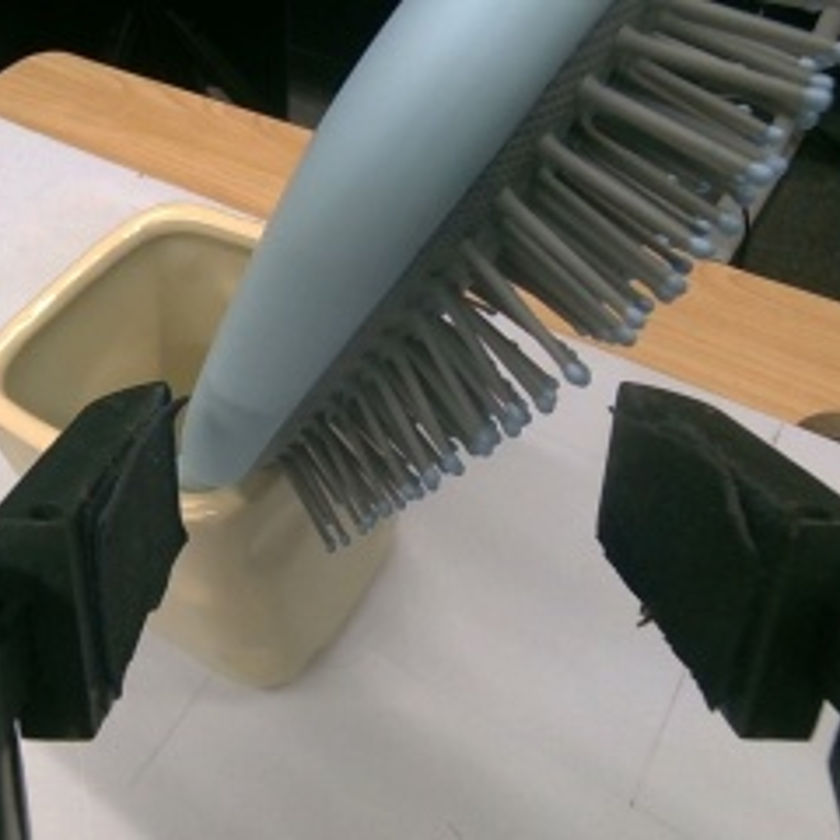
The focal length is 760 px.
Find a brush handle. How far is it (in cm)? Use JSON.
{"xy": [453, 71], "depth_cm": 6.1}
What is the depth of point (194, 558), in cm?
15.7
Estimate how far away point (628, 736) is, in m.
0.215
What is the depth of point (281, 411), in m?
0.090
